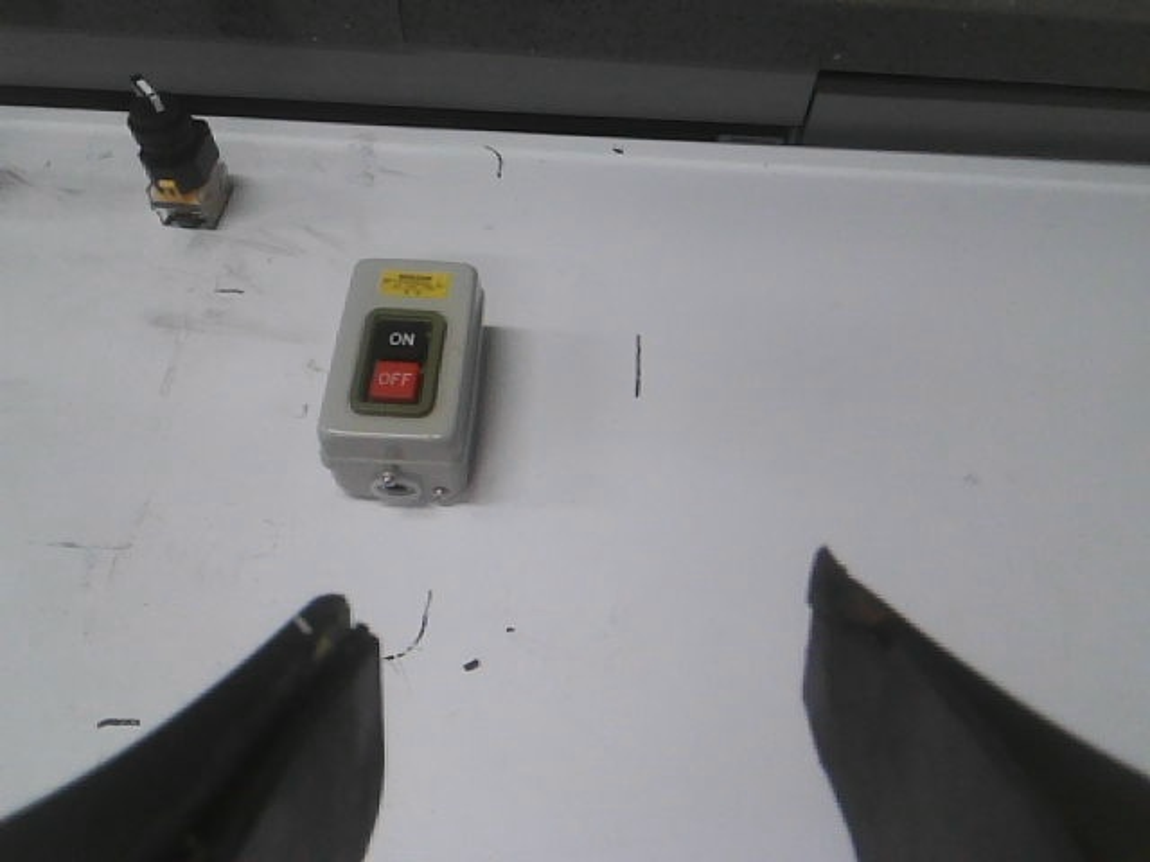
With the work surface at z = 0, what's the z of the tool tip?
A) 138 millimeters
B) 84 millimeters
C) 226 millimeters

C)

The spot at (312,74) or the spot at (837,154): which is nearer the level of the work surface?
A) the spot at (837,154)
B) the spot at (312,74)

A)

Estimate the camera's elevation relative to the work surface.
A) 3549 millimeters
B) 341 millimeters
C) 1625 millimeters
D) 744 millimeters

B)

